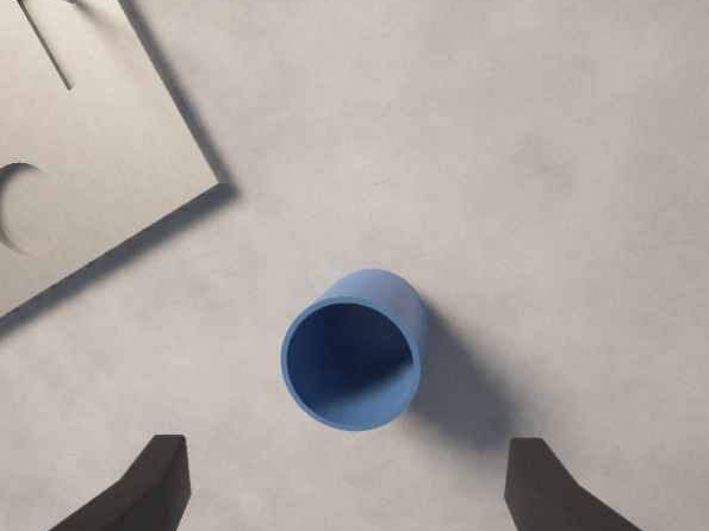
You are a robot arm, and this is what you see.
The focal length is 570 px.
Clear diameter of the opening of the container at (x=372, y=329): 5 centimeters
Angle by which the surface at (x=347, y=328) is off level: 0°
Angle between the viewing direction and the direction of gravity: 14°
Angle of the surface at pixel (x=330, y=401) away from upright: 0°
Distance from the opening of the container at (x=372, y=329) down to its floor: 6 centimeters
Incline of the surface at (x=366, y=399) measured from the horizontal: 90°
